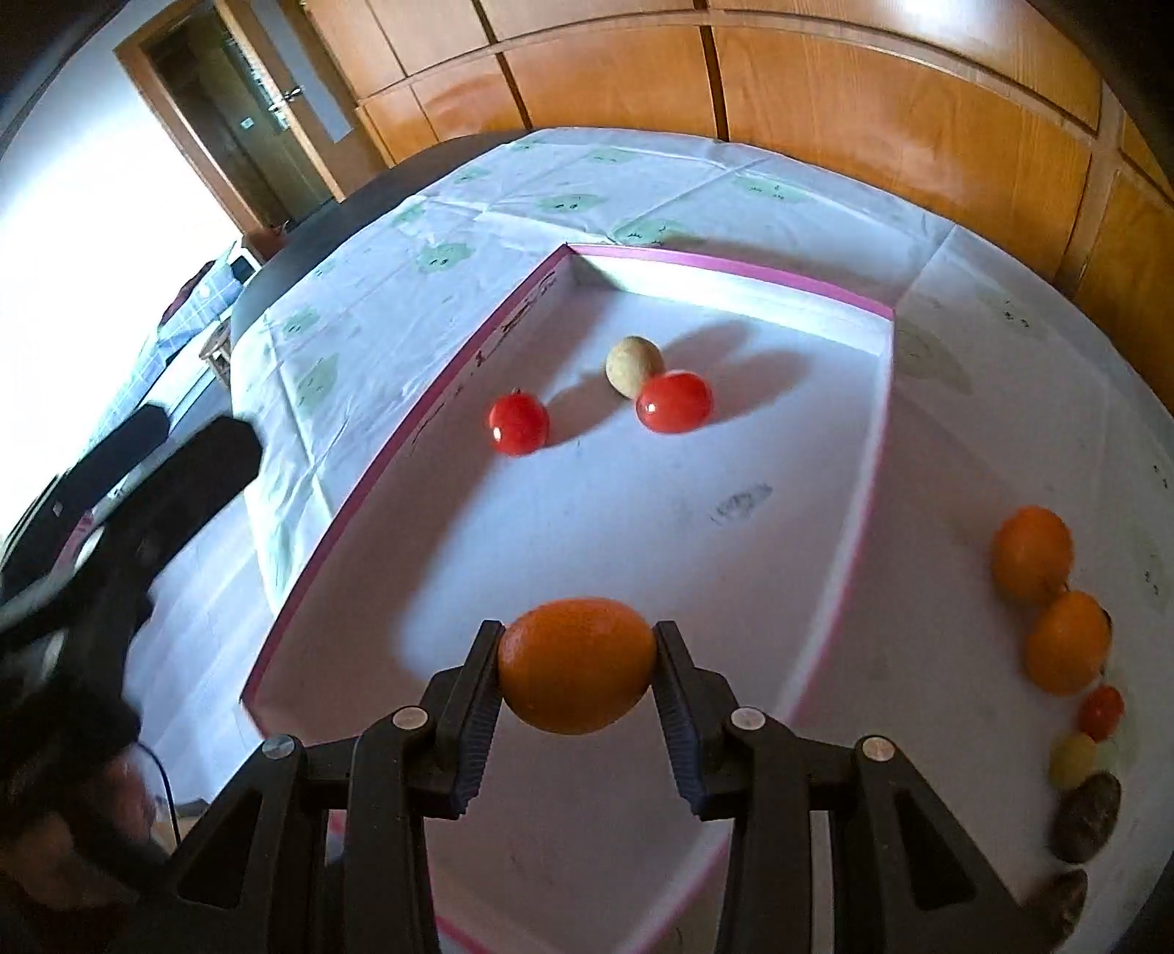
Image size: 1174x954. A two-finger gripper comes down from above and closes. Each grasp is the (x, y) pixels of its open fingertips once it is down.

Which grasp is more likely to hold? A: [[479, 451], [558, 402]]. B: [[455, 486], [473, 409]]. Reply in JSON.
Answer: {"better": "A", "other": "misses"}

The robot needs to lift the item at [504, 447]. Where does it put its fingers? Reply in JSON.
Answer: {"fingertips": [[479, 467], [572, 409]]}

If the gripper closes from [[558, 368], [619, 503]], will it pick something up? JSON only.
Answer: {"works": false, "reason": "misses"}

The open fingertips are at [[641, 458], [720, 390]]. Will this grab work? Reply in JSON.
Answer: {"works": true}

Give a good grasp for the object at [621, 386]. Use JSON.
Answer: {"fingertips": [[594, 439], [674, 343]]}

